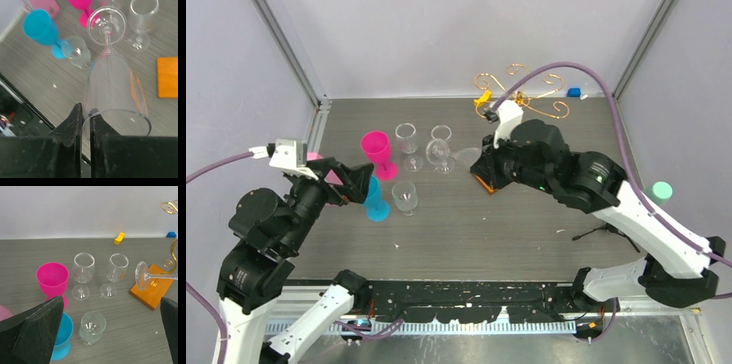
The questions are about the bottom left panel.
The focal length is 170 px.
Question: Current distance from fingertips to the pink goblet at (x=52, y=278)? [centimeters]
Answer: It measures 39.9 cm.

